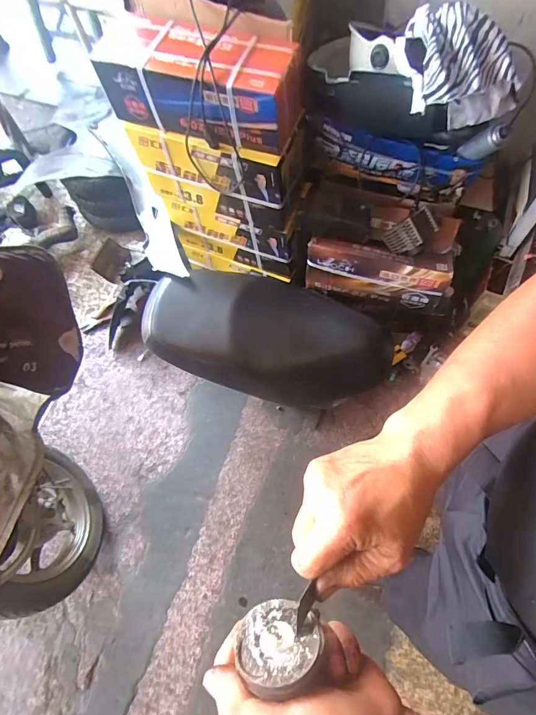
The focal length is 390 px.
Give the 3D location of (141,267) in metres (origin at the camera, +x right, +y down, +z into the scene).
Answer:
(-0.417, -0.291, 1.402)

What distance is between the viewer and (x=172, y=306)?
107.3 centimetres

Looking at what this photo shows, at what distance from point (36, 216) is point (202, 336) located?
1.150 m

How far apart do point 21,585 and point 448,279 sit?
4.160ft

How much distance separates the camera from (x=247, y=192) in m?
1.005

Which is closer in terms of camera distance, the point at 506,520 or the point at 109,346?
the point at 506,520

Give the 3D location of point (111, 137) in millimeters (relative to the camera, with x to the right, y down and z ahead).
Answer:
(-523, -739, 1468)

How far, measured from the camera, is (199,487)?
121.5cm

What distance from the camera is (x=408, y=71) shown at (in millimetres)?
741

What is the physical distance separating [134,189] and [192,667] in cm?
146.5

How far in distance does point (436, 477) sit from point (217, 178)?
3.073 ft

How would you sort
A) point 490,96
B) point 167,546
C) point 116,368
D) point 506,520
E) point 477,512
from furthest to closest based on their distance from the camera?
1. point 116,368
2. point 167,546
3. point 490,96
4. point 477,512
5. point 506,520

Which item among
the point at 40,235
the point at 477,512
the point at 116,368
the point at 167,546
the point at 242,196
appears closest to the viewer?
the point at 477,512

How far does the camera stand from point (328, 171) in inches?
41.86

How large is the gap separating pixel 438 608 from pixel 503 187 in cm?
140.7

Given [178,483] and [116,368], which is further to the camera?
[116,368]

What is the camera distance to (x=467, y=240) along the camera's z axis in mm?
1067

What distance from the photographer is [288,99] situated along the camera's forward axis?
2.901ft

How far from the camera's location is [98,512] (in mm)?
1159

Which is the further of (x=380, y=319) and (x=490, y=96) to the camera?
(x=380, y=319)

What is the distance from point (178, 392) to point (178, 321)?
0.369 meters

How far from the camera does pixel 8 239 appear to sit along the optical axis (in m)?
1.513

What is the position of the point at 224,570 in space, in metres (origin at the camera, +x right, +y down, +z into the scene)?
(-0.123, 0.625, 1.109)
